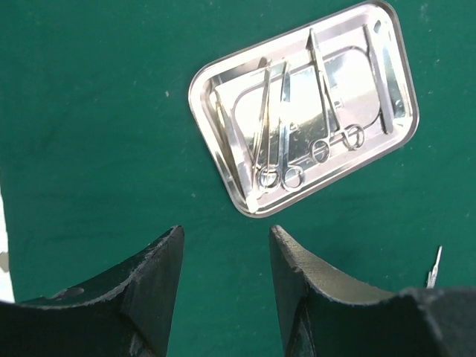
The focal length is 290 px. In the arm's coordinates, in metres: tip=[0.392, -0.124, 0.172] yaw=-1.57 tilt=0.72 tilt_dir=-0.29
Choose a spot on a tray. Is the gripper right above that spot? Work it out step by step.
Tray: pixel (223, 167)
Going straight down, the gripper lands at: (195, 181)
Error right in the picture ≈ 0.028 m
Error up in the picture ≈ 0.014 m
Picture right, in the arm's axes = (cos(yaw), sin(yaw)) = (cos(-1.57), sin(-1.57)) = (0.001, -1.000)
Picture up, in the arm's axes = (-sin(yaw), cos(yaw)) = (1.000, 0.001)
Move = error right × picture right + error up × picture up = 0.028 × (0.001, -1.000) + 0.014 × (1.000, 0.001) = (0.014, -0.028) m
New position = tip + move = (0.392, -0.124) + (0.014, -0.028) = (0.406, -0.152) m
Distance to move = √(0.014² + (-0.028)²) = 0.031 m
Lined up (within 0.02 m)? 0.031 ≥ 0.02, so no
